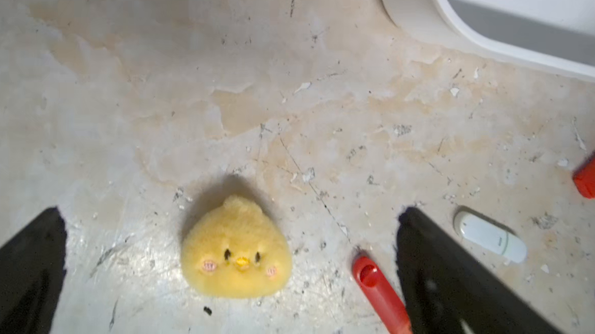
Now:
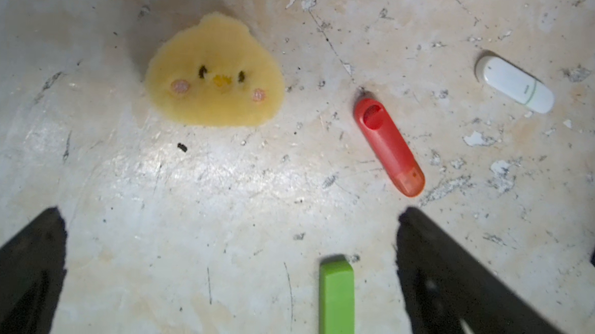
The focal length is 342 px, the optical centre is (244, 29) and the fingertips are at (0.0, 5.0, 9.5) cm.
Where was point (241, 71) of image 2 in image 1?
[257, 252]
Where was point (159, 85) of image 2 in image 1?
[192, 264]
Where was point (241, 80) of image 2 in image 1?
[257, 261]
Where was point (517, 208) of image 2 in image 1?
out of view
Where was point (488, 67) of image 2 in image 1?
[463, 223]
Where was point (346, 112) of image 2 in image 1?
[346, 270]
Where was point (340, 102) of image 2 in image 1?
[339, 261]
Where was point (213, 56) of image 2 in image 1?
[235, 241]
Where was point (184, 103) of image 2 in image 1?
[213, 280]
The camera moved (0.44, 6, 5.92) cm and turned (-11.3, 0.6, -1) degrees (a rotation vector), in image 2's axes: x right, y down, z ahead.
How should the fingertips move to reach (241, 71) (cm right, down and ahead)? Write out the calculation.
Same point in image 1: (257, 252)
Lens distortion: small, but non-square pixels can throw off triangulation
Depth ~ 15.0 cm
Right of the camera = (x - centre x) * depth / focal length = (241 - 244) * 15.0 / 342 = -0.1 cm
Down from the camera = (y - centre y) * depth / focal length = (71 - 29) * 15.0 / 342 = 1.8 cm
Offset = (right, down, depth) - fingertips = (-0.1, 1.8, 15.0) - (0.0, 5.0, 9.5) = (-0.1, -3.2, 5.5) cm
Between the fingers? no
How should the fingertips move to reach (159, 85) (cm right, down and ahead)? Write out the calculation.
Same point in image 1: (192, 264)
Lens distortion: small, but non-square pixels can throw off triangulation
Depth ~ 15.0 cm
Right of the camera ~ -3.7 cm
Down from the camera ~ 2.3 cm
Offset = (right, down, depth) - fingertips = (-3.7, 2.3, 15.0) - (0.0, 5.0, 9.5) = (-3.7, -2.7, 5.5) cm
Between the fingers? no
